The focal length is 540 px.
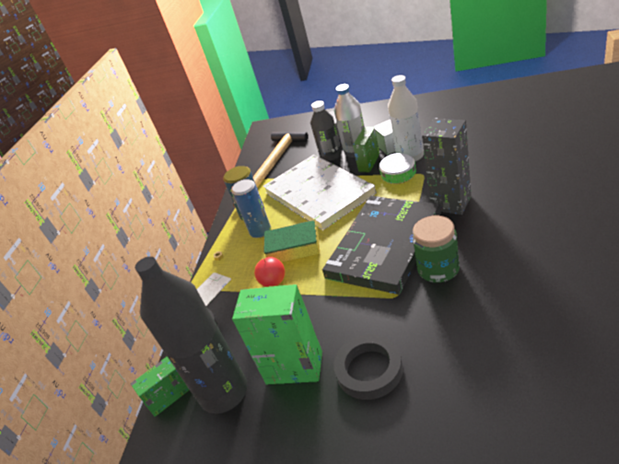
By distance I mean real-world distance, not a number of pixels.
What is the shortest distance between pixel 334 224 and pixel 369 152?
231 millimetres

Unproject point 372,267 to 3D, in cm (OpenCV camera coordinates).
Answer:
(12.3, 6.9, 103.8)

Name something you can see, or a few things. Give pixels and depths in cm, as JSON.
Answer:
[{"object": "box", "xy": [159, 387], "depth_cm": 91.6}, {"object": "hammer", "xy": [278, 151], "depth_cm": 148.4}, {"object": "bottle", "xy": [405, 121], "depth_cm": 125.5}]

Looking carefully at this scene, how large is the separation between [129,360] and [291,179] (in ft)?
2.247

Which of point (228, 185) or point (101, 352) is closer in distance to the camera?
point (228, 185)

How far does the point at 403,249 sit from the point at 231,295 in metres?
0.367

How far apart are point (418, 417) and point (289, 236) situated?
1.614ft

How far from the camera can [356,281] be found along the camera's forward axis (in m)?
1.040

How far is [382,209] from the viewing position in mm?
1166

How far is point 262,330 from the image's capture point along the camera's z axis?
2.720ft

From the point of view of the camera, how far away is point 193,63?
7.508ft

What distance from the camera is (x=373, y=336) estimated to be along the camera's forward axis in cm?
91.6

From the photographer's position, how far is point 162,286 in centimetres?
75.6

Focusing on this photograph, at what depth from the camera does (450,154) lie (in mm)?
1043

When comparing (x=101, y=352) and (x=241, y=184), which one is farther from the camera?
(x=101, y=352)

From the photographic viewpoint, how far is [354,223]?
1155 mm

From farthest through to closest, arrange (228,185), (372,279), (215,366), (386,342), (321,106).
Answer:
(321,106), (228,185), (372,279), (386,342), (215,366)

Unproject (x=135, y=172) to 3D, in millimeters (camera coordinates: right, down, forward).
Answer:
(-526, -180, 1649)
